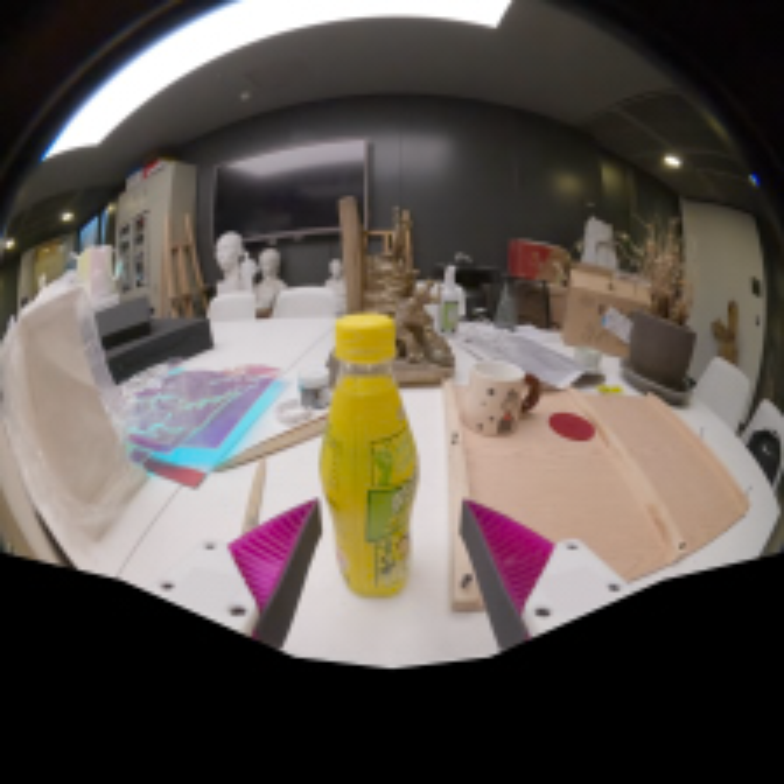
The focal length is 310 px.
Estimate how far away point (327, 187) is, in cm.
208.0
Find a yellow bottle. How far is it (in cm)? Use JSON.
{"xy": [369, 449], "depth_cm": 15.7}
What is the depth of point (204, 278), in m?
2.481
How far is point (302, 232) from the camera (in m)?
2.235
